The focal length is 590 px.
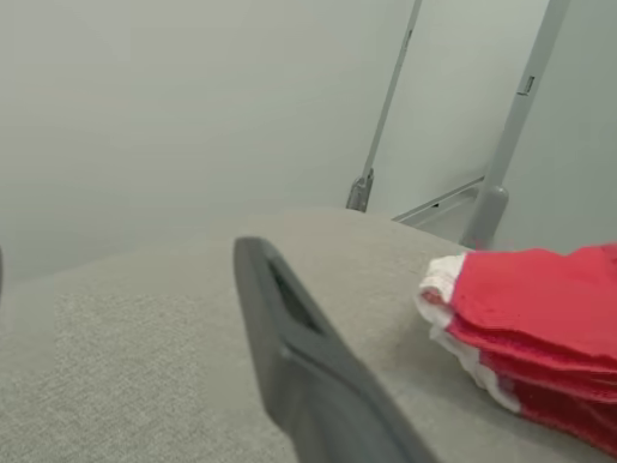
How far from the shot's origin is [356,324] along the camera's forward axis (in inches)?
15.41

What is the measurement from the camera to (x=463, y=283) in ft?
1.203

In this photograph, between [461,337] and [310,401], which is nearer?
[310,401]

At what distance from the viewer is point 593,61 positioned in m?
1.055

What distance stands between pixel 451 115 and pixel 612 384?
41.74 inches

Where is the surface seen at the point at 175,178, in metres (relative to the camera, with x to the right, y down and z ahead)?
(-0.183, -0.075, 0.820)

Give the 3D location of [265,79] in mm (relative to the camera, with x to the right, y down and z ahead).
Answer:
(-62, -227, 894)

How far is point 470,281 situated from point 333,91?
29.52 inches

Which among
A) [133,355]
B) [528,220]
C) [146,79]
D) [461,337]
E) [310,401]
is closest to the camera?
[310,401]

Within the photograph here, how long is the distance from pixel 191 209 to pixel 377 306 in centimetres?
50.6

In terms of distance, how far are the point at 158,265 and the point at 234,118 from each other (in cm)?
51.1

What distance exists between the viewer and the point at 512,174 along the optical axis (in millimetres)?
1169

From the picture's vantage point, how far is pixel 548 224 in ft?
3.797

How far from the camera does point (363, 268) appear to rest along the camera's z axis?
1.591 feet

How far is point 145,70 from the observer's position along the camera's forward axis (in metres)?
0.693

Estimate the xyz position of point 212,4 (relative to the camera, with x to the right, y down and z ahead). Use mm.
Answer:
(-117, -291, 742)

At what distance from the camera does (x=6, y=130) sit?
22.07 inches

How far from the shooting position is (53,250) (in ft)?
2.233

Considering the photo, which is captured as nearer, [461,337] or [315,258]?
[461,337]

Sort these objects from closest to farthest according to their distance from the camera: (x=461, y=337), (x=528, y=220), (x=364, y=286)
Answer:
(x=461, y=337)
(x=364, y=286)
(x=528, y=220)

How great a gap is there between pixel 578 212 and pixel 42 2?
929 mm

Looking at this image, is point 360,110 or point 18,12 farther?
point 360,110

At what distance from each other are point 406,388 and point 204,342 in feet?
0.355
